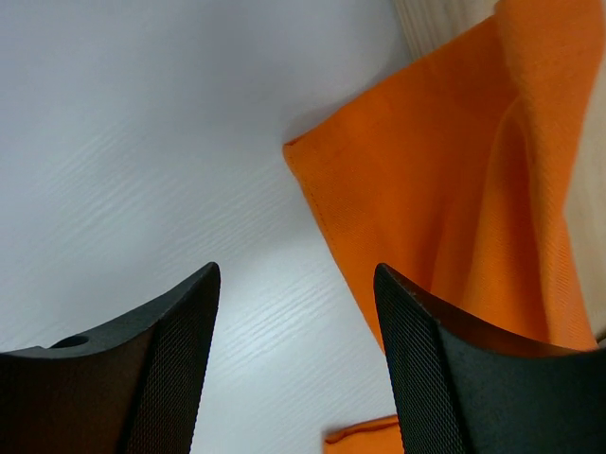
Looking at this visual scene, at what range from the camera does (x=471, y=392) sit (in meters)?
0.068

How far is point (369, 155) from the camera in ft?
0.741

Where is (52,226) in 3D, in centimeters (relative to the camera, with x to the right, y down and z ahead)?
(-14.0, -0.1, 20.4)

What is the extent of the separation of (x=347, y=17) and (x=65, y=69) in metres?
0.150

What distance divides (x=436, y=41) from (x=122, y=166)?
0.186 m

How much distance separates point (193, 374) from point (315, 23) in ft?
0.605

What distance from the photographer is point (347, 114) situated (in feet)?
0.710

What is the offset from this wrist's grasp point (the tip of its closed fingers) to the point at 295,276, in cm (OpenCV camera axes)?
(-0.2, 1.3, 9.2)

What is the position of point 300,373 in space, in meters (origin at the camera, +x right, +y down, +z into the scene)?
(-0.002, 0.102, 0.262)

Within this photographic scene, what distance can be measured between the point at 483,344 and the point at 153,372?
7.1cm

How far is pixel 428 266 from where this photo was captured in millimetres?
248

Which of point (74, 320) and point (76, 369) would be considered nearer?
point (76, 369)

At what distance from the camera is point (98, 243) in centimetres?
21.2

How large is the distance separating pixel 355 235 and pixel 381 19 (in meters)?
0.127

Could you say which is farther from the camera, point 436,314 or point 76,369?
point 436,314

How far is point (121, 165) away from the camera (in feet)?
0.665

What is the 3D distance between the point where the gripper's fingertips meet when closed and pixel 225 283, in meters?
0.097

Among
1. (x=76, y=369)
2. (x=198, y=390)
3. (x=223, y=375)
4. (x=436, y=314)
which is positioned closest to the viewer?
(x=76, y=369)

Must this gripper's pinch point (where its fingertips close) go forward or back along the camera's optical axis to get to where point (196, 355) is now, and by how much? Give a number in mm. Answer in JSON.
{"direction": "back", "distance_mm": 33}

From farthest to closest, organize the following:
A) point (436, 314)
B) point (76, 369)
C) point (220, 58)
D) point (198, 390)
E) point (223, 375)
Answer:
point (223, 375), point (220, 58), point (198, 390), point (436, 314), point (76, 369)

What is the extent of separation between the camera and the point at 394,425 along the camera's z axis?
0.287 metres

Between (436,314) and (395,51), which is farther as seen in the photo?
(395,51)

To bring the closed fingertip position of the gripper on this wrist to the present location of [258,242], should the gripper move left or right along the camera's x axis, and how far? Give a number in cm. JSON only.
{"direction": "left", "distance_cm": 2.5}

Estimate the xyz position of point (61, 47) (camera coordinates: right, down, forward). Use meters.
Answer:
(-0.121, -0.090, 0.183)

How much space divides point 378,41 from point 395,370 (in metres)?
0.178

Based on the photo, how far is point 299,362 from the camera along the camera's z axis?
0.852 feet

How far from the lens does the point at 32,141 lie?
0.628 ft
